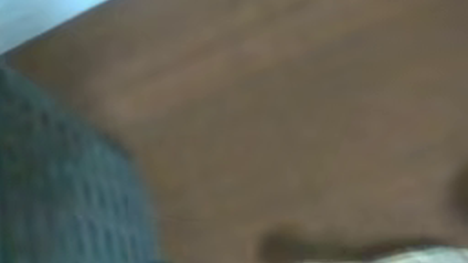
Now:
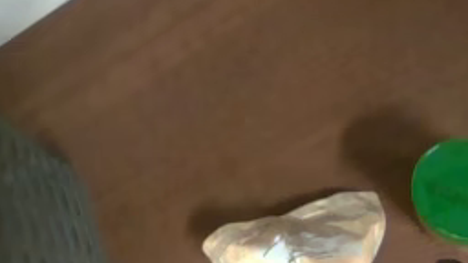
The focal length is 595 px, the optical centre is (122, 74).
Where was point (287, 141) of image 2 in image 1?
[383, 175]
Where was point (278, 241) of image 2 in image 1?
out of view
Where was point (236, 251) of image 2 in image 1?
out of view
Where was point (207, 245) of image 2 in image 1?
out of view
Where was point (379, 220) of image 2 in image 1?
out of view
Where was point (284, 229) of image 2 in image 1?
out of view
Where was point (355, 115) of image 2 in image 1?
out of view
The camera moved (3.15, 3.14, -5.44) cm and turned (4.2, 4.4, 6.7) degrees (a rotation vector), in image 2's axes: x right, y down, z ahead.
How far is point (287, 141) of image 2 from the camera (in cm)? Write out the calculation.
Match in image 1: (383, 175)
Lens distortion: small
Without the rotation = (383, 175) rotated by (-4.2, -4.4, -6.7) degrees = (345, 188)
Shift in x = 345 - 287 = 58 px
Pixels from centre = 345 - 122 = 223 px
Depth = (focal length · move right - pixels from centre · move ahead) / shift = (595 · 3.15 - 223 · (-5.44)) / 58 = (1874.25 - (-1213.12)) / 58 = 3087.37 / 58 = 53.2 cm
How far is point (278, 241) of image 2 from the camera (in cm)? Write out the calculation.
Match in image 1: out of view, so can't triangulate
Depth by eye ≈ 43.4 cm
